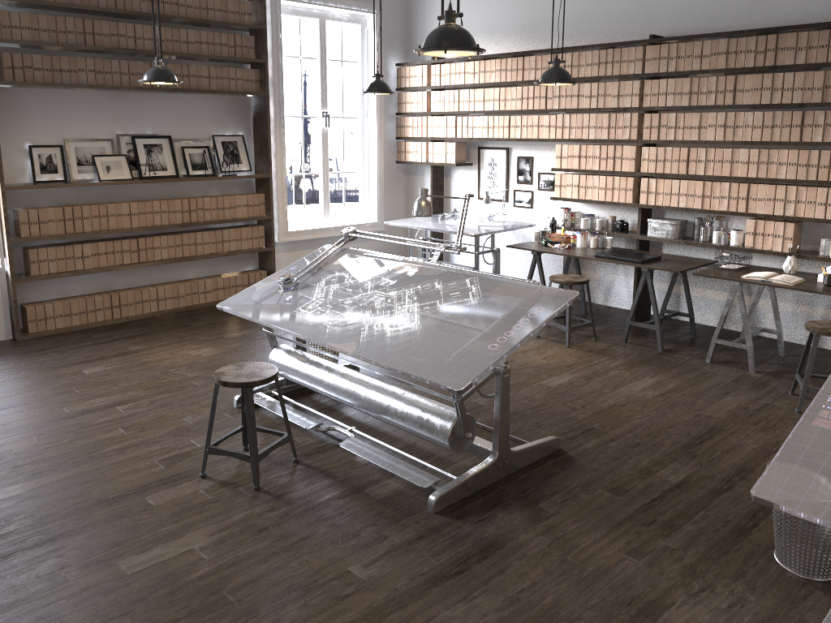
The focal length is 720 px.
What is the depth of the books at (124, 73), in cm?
627.6
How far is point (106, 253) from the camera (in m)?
6.38
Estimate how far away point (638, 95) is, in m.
6.13
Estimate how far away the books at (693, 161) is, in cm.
589.4
